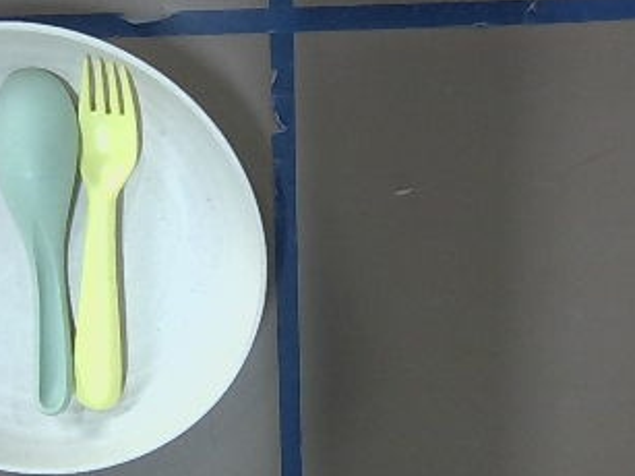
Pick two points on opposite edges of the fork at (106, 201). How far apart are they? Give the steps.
True span ≈ 15.3 cm
Edges: (105, 408), (108, 63)
Span in the image = √((108 - 105)² + (408 - 63)²) = 345 px
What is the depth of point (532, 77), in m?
0.394
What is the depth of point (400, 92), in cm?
39.7
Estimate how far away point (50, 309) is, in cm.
42.2
